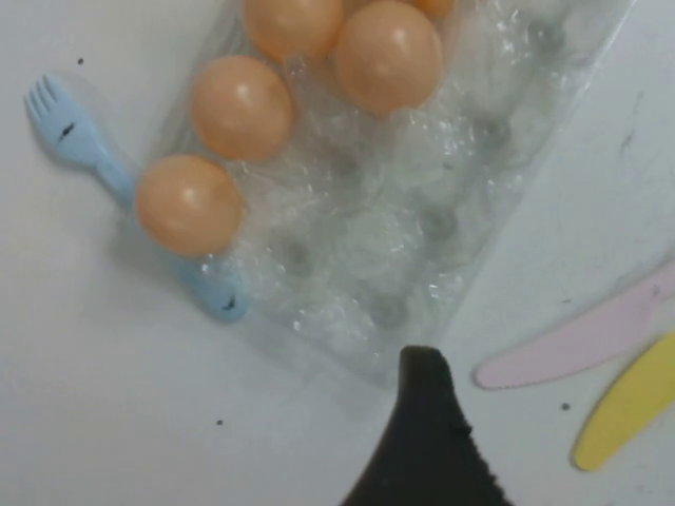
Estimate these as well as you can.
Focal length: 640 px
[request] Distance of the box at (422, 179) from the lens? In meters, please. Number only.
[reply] 0.296
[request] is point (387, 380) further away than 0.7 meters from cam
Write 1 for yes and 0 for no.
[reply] 0
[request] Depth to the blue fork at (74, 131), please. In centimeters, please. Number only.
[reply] 31.2
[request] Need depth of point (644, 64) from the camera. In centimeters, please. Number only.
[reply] 28.0
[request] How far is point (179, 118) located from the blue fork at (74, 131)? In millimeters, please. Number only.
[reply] 50
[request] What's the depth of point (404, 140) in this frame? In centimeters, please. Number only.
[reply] 29.3
